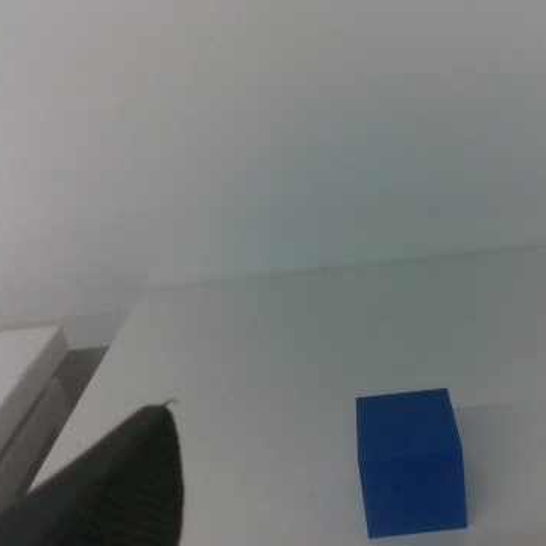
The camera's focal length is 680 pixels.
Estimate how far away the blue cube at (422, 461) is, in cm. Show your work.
Actual size ~ 4.8 cm
Edges: (360, 468), (462, 457)
Size in the image = sqrt((462 - 360)**2 + (468 - 457)**2) = 103 px
Distance = focal length * actual size / size in the image = 680 * 4.8 / 103 = 31.7 cm
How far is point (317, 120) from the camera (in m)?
0.592
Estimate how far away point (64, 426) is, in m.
0.465
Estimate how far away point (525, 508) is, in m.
0.353
